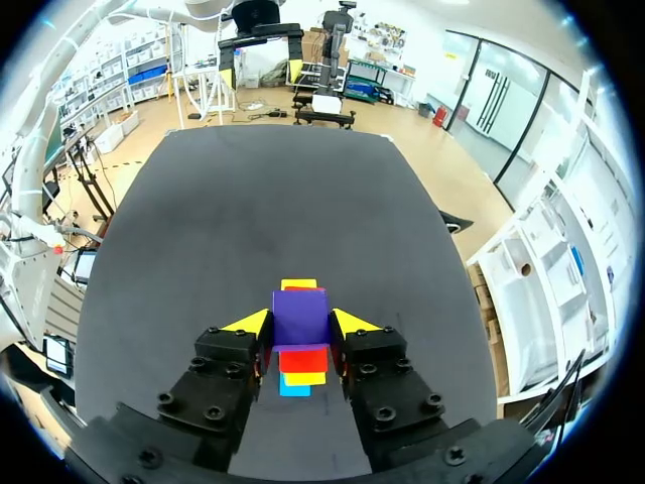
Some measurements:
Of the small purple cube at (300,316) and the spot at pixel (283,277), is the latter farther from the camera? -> yes
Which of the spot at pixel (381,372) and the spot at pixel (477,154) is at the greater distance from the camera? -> the spot at pixel (477,154)
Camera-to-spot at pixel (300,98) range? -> 2.386 m
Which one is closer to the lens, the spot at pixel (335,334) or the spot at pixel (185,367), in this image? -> the spot at pixel (335,334)
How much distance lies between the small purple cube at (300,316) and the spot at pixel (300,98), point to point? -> 2.931 m
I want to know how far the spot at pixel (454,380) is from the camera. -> 0.196 m
